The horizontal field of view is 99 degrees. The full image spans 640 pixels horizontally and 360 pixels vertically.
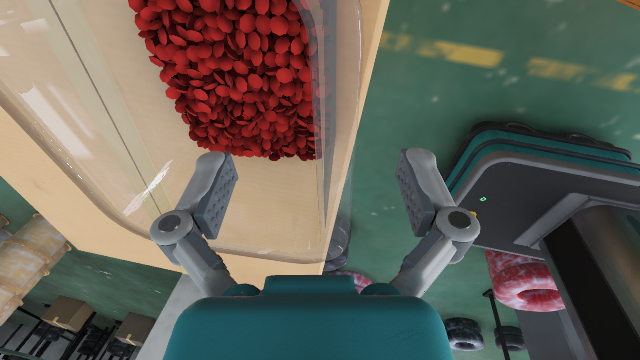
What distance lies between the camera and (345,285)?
0.209 feet

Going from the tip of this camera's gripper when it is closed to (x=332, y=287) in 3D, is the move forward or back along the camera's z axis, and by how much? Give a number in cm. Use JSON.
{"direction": "back", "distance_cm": 5.6}

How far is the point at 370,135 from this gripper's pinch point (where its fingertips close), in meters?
1.120

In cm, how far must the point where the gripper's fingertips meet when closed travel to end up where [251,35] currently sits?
9.1

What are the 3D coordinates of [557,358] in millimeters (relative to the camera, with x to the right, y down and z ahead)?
(1410, 1060, 1637)

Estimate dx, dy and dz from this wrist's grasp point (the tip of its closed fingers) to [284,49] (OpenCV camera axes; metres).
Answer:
(-0.018, -0.066, 0.037)

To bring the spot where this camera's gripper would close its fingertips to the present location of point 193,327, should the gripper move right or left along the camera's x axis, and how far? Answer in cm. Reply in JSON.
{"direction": "left", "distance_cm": 2.3}

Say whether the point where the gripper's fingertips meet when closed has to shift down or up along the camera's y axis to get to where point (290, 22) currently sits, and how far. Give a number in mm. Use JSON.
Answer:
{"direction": "up", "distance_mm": 79}

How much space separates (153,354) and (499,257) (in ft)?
7.897

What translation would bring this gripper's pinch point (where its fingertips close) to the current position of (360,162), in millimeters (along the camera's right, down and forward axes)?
(196, -76, 1200)

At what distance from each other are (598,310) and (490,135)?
1.959 feet

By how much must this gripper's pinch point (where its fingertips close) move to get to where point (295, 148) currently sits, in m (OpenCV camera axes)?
(-0.017, -0.017, 0.096)

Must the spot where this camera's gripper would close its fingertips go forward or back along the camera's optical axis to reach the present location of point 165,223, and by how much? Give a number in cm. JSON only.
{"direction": "back", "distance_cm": 3.2}

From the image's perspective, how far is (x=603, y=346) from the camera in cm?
76.9

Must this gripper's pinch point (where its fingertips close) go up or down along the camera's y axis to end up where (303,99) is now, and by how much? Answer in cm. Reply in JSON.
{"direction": "up", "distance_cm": 4.7}

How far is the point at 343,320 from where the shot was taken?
2.15 inches

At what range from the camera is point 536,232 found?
1053mm

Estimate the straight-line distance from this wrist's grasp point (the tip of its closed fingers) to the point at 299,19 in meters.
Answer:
0.089

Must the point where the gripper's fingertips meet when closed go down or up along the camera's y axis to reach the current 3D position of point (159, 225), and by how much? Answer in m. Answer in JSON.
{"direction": "down", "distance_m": 0.022}

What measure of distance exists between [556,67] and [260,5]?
1.128 meters
